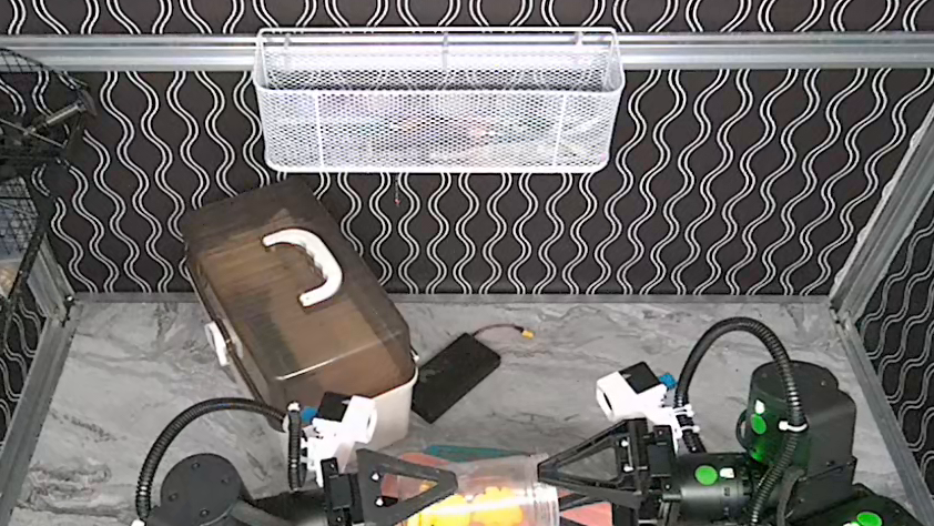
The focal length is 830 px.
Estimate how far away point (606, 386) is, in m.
0.694
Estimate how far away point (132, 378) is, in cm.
114.0
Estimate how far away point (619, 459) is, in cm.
61.3
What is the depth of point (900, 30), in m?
0.952
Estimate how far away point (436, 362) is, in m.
1.124
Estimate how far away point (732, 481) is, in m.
0.614
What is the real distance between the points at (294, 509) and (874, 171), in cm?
92.0
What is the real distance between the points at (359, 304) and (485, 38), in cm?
34.5
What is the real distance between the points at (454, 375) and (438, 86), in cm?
55.3
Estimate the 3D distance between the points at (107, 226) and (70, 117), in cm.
27.2
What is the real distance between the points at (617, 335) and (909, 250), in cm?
40.5
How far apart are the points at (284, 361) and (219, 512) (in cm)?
45.1
